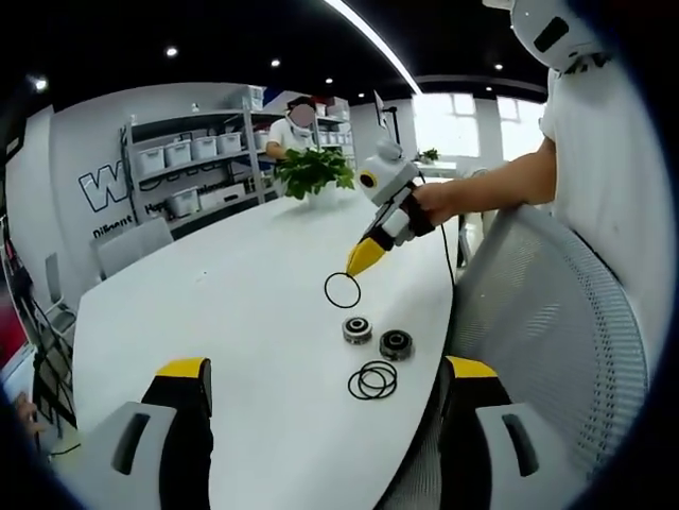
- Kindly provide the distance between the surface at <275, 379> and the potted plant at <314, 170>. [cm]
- 85.9 cm
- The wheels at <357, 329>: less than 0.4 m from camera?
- Yes
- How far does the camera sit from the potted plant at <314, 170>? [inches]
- 36.1 in
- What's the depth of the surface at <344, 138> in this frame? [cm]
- 423.0 cm
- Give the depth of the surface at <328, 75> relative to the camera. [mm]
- 3538 mm
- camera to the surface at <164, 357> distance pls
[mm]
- 272 mm
